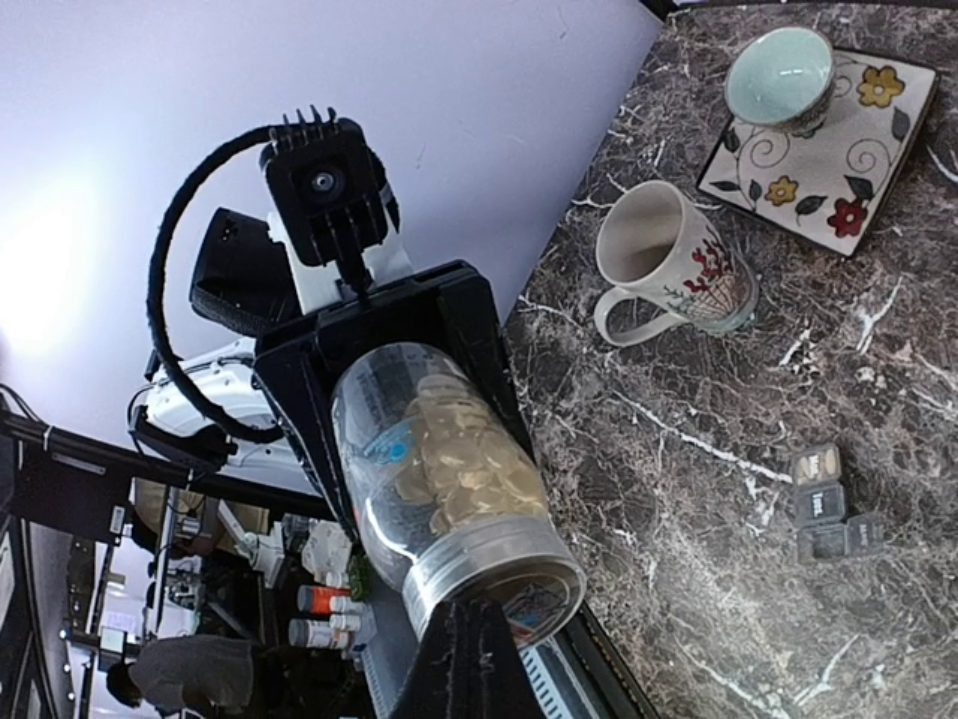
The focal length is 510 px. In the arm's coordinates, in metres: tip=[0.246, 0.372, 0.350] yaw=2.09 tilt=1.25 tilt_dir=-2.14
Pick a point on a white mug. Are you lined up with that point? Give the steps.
White mug: pixel (680, 262)
Going straight down, the gripper lands at: (549, 620)
Gap right in the picture ~ -0.036 m (measured parallel to the ground, though from here the point appears right of the landing spot)
Gap up in the picture ~ 0.239 m
Picture right, in the arm's axes = (cos(yaw), sin(yaw)) = (cos(2.09), sin(2.09)) = (-0.496, 0.868)
Picture up, in the arm's axes = (-sin(yaw), cos(yaw)) = (-0.868, -0.496)
Move = gap right * picture right + gap up * picture up = -0.036 * (-0.496, 0.868) + 0.239 * (-0.868, -0.496) = (-0.190, -0.150) m
New position = tip + move = (0.246, 0.372) + (-0.190, -0.150) = (0.056, 0.222) m
Length of the move = sqrt((-0.190)**2 + (-0.150)**2) = 0.242 m
Lined up (within 0.02 m)? 0.242 >= 0.02, so no
